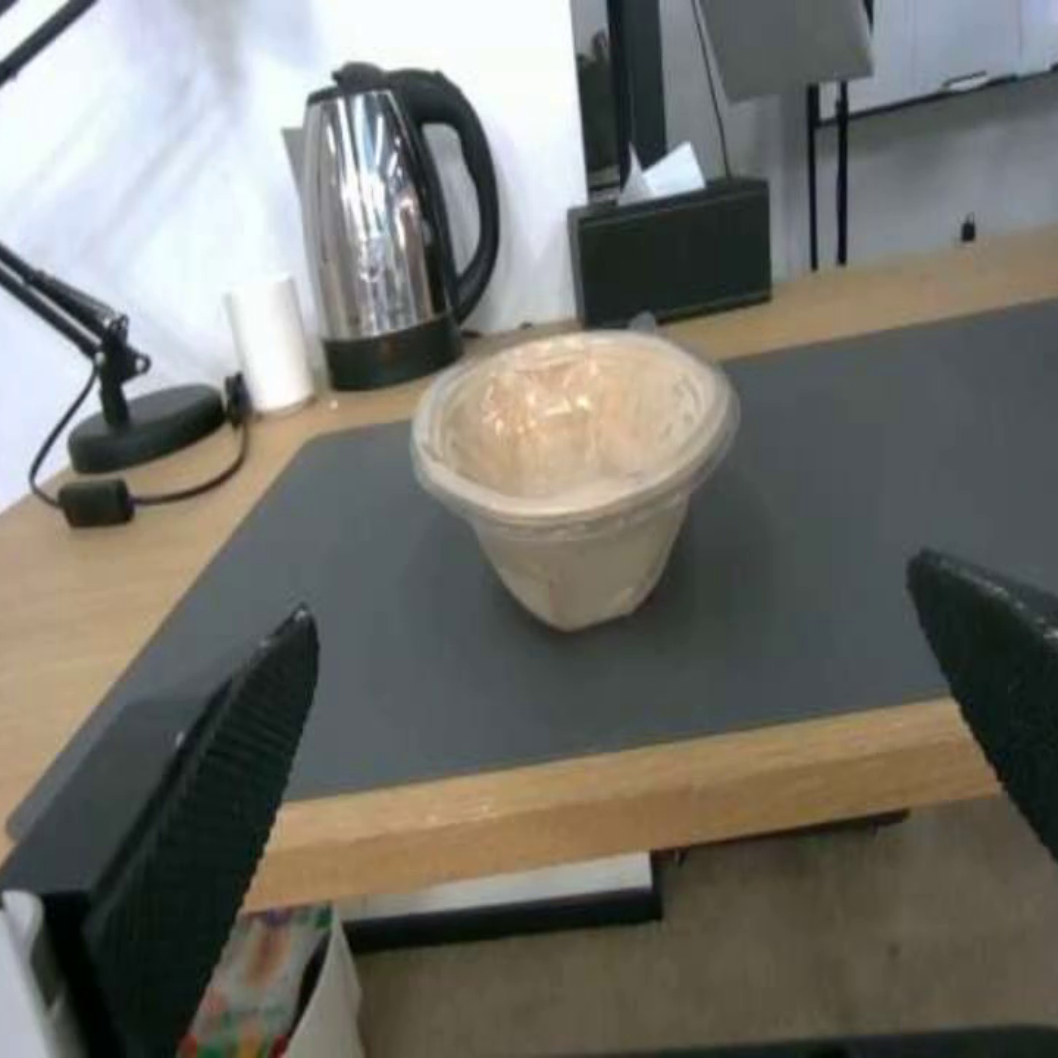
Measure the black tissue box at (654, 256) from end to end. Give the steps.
Real size ~ 20.4 cm
Edges: (574, 271), (769, 236)
Apparent size = sqrt((769 - 574)**2 + (271 - 236)**2) = 198 px
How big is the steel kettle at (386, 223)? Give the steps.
Real size ~ 19.7 cm
Edges: (305, 230), (497, 214)
Apparent size = sqrt((497 - 305)**2 + (230 - 214)**2) = 193 px
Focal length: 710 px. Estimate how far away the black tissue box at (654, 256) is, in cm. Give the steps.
Distance from the camera = focal length * real size / apparent size = 710 * 20.4 / 198 = 73.2 cm
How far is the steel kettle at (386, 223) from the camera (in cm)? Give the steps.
Distance from the camera = focal length * real size / apparent size = 710 * 19.7 / 193 = 72.5 cm
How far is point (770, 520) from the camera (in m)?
0.36
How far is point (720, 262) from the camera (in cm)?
73.0
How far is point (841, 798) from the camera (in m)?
0.22
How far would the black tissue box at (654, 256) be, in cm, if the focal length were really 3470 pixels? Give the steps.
Distance from the camera = focal length * real size / apparent size = 3470 * 20.4 / 198 = 357.5 cm
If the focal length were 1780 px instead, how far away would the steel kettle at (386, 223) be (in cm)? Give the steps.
Distance from the camera = focal length * real size / apparent size = 1780 * 19.7 / 193 = 181.7 cm
